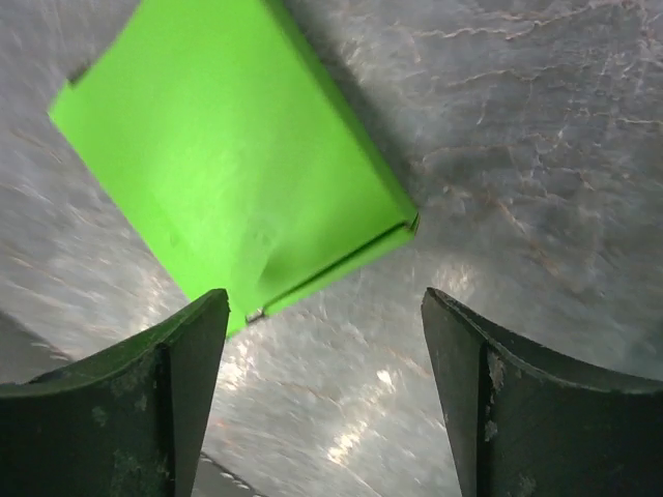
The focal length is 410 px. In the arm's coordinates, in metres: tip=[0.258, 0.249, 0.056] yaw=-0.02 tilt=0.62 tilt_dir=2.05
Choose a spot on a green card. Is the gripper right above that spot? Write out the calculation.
Green card: at (210, 123)
Spot straight below the gripper: (337, 280)
Offset right in the image ≈ -0.051 m
Offset up in the image ≈ 0.061 m
Image right, in the arm's axes = (cos(yaw), sin(yaw)) = (cos(-0.02), sin(-0.02)) = (1.000, -0.020)
Image up, in the arm's axes = (-sin(yaw), cos(yaw)) = (0.020, 1.000)
Move = offset right * image right + offset up * image up = -0.051 * (1.000, -0.020) + 0.061 * (0.020, 1.000) = (-0.050, 0.062) m
New position = tip + move = (0.258, 0.249) + (-0.050, 0.062) = (0.208, 0.311) m
Length of the move = sqrt((-0.050)^2 + 0.062^2) = 0.080 m
Lined up (within 0.02 m)? 0.080 >= 0.02, so no
